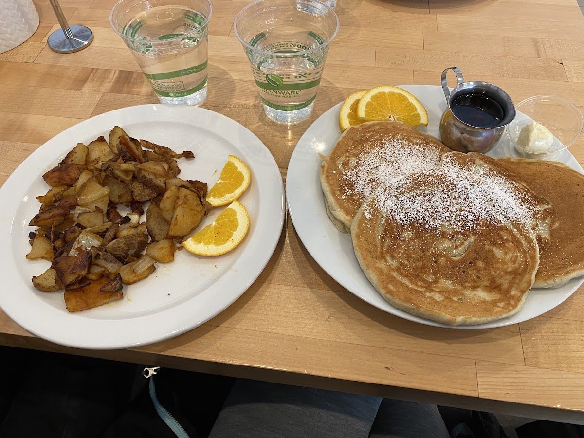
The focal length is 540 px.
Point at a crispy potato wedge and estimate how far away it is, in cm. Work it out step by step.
Pixel: (90, 296)
Edges: (64, 301), (120, 290)
Size in pixels = sqrt((120 - 64)**2 + (301 - 290)**2) = 57 px
Actual size ~ 4.8 cm
Distance from the camera = focal length * actual size / size in pixels = 540 * 4.8 / 57 = 45.5 cm
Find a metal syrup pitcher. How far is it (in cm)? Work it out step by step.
Pixel: (474, 114)
Edges: (472, 81), (476, 151)
Size in pixels = sqrt((476 - 472)**2 + (151 - 81)**2) = 70 px
Actual size ~ 6.9 cm
Distance from the camera = focal length * actual size / size in pixels = 540 * 6.9 / 70 = 53.2 cm
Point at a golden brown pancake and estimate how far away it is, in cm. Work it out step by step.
Pixel: (449, 243)
Edges: (351, 231), (538, 252)
Size in pixels = sqrt((538 - 351)**2 + (252 - 231)**2) = 188 px
Actual size ~ 16.1 cm
Distance from the camera = focal length * actual size / size in pixels = 540 * 16.1 / 188 = 46.2 cm
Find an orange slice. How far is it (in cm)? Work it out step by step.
Pixel: (391, 106)
Edges: (359, 101), (427, 112)
Size in pixels = sqrt((427 - 359)**2 + (112 - 101)**2) = 69 px
Actual size ~ 7.1 cm
Distance from the camera = focal length * actual size / size in pixels = 540 * 7.1 / 69 = 55.6 cm
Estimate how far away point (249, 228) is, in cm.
49.2
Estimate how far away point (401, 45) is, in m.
0.667
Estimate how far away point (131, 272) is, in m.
0.465
